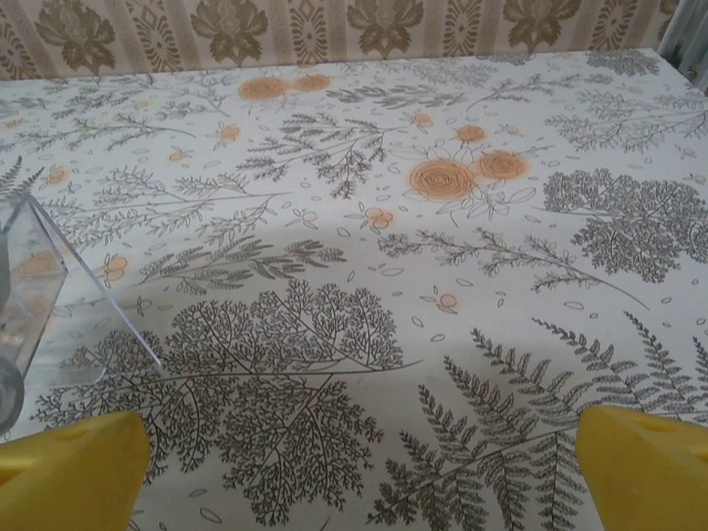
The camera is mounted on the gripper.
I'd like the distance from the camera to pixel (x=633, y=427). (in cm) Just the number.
7.8
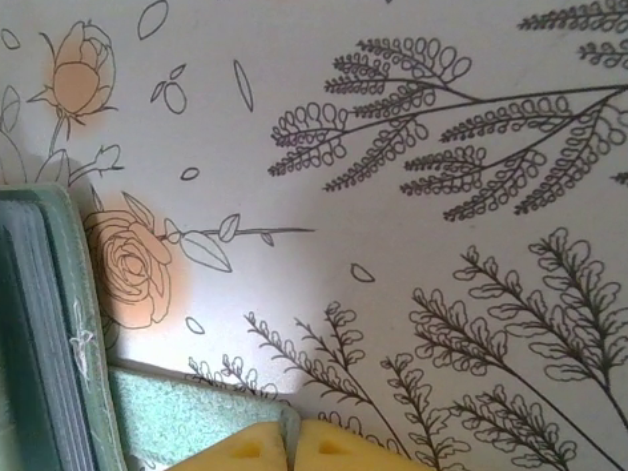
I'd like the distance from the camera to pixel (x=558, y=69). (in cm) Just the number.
6.6
